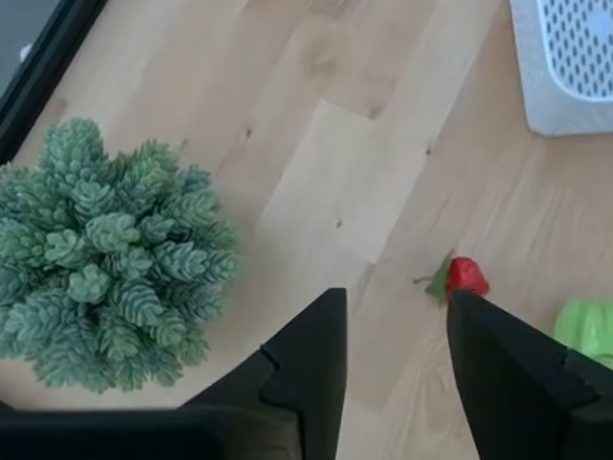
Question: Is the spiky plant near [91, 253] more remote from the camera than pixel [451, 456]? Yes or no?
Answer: No

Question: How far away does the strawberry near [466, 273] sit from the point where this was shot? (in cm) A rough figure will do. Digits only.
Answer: 31

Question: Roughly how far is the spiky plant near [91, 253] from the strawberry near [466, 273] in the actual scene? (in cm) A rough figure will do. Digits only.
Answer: 22

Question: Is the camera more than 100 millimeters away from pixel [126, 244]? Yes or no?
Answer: Yes

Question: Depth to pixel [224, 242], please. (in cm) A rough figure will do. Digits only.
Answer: 28

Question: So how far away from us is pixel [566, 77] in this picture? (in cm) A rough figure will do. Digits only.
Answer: 34

